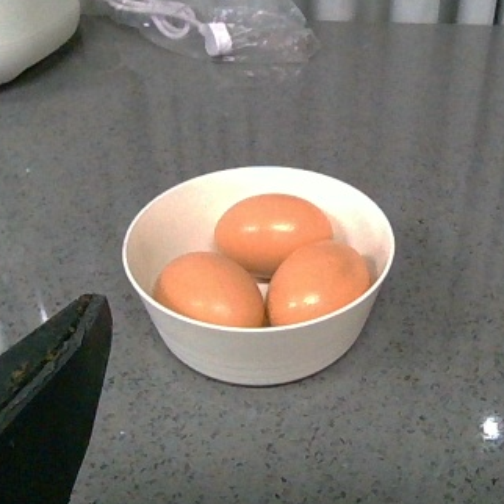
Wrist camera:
Prompt: what correction lines the end effector up with the round white bowl near (255, 351)? horizontal and vertical
Options: right 3 cm, up 11 cm | left 3 cm, up 11 cm | right 3 cm, down 11 cm | left 3 cm, down 11 cm
Response: left 3 cm, down 11 cm

Prompt: How much more must the gripper move forward for its fingers to be level with the round white bowl near (255, 351)?
Options: 10 cm | 6 cm
Response: 10 cm

